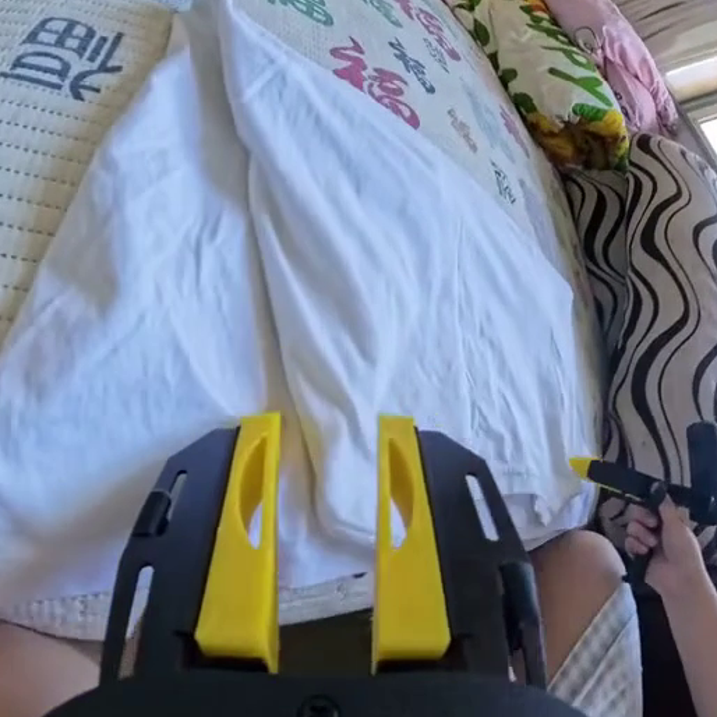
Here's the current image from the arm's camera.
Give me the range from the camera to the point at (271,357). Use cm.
approximately 19.5cm
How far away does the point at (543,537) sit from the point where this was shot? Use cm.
approximately 44.3cm
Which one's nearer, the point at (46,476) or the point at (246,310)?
the point at (46,476)
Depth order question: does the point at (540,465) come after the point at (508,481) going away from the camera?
yes
